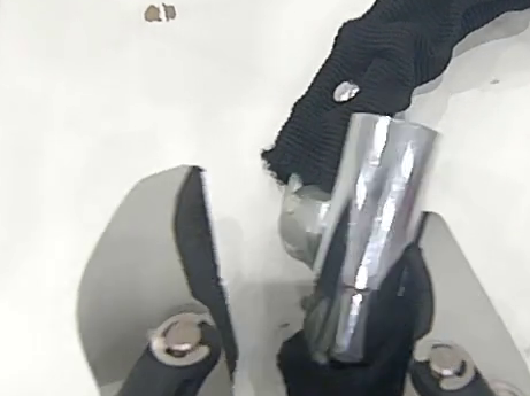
Do you know how wide the silver cylinder at pixel <371, 220> is (millimetres)?
Answer: 16mm
Range to the silver cylinder at pixel <371, 220>?
A: 177mm
B: 107mm
C: 294mm
Answer: B: 107mm
How much does the silver cylinder at pixel <371, 220> measure along its longest side?
A: 48mm
B: 103mm
Answer: A: 48mm
